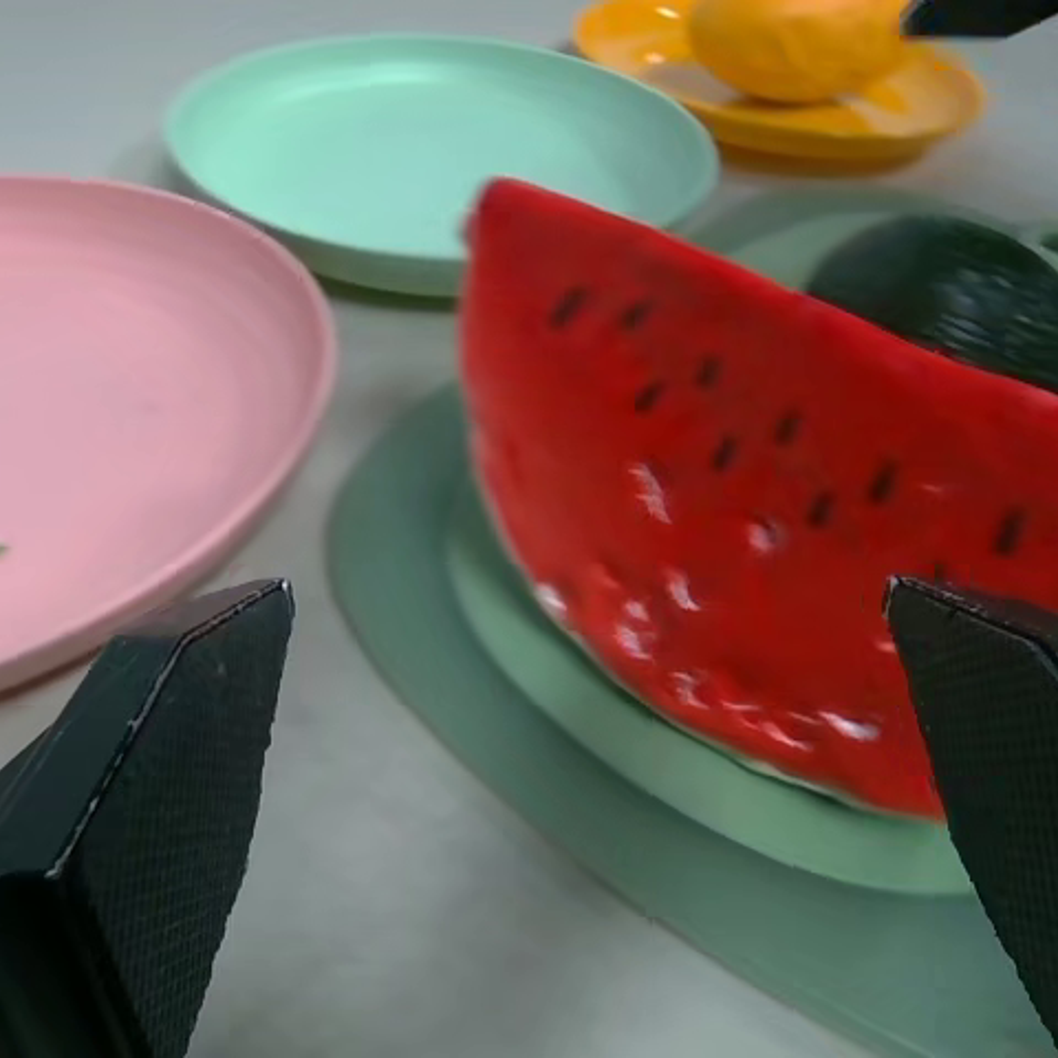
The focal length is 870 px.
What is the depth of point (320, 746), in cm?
16.6
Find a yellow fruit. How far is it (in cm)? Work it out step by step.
Pixel: (779, 49)
Edges: (695, 51), (900, 51)
Size in pixels = 900 - 695 = 205 px
Real size ≈ 9.0 cm
Distance = focal length × real size / size in pixels = 870 × 9.0 / 205 = 38.2 cm
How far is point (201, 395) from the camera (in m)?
0.227
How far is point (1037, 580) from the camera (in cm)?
12.2
